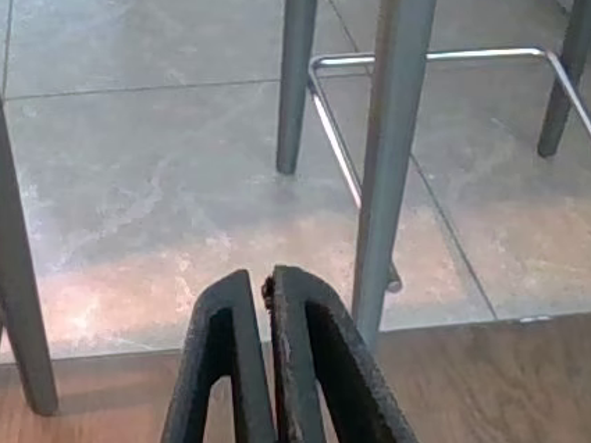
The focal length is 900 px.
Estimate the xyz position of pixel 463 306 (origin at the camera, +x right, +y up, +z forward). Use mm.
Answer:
(210, -109, 1144)

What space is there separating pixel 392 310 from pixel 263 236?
0.21 m

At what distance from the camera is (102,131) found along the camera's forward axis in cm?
142.7

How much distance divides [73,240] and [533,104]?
79.8 centimetres

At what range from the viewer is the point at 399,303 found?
1.14 m

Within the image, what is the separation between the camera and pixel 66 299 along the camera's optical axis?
111.2 centimetres

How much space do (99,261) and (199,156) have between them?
11.14 inches

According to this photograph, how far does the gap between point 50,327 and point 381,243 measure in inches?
16.81

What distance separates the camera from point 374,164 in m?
0.87

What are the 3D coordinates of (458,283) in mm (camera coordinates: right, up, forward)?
(209, -83, 1177)

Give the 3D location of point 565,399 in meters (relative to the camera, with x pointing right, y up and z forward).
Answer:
(0.304, -0.203, 1.026)

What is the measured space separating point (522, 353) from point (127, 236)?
21.04 inches

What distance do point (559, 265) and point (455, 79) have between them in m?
0.49

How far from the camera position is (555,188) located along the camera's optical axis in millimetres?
1360

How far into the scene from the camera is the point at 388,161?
2.847 feet

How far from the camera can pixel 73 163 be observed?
1.35m

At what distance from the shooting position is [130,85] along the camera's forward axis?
1549 mm

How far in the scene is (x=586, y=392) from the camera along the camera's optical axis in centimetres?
104.0
